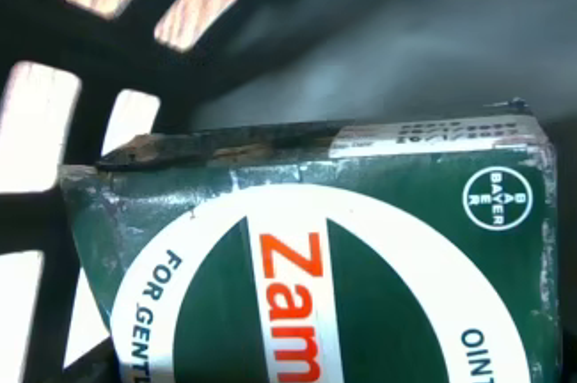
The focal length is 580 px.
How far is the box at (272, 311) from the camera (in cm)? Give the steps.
Physical span ≈ 6.0 cm
Edges: (111, 326), (555, 286)
Span in pixels = √((555 − 111)² + (326 − 286)²) = 446 px
Distance = focal length × physical span / span in pixels = 580 × 6.0 / 446 = 7.8 cm
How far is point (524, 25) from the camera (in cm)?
14.1
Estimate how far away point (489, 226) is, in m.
0.07
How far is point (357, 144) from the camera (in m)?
0.07
